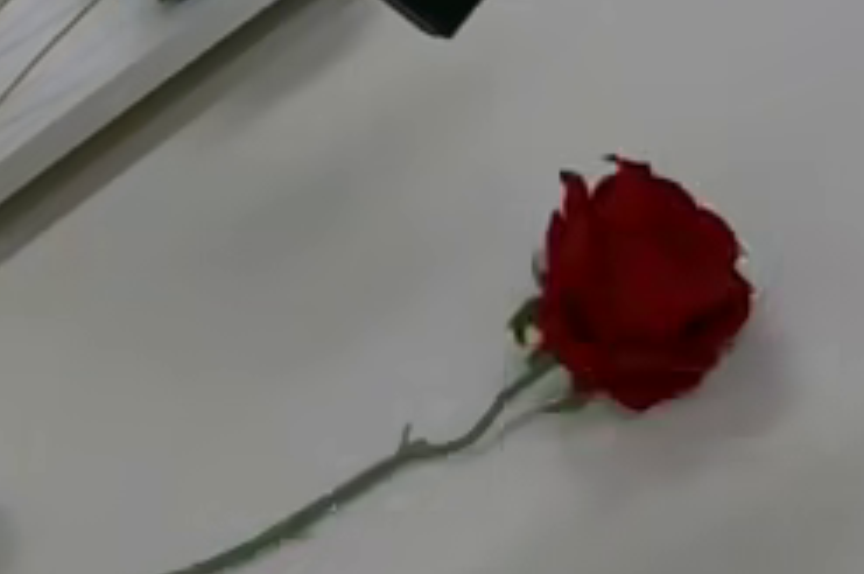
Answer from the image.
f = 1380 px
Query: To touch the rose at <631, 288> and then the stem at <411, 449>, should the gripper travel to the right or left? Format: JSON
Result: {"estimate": "left"}
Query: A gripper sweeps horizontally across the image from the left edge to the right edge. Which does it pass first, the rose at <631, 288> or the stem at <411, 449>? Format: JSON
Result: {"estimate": "the stem"}
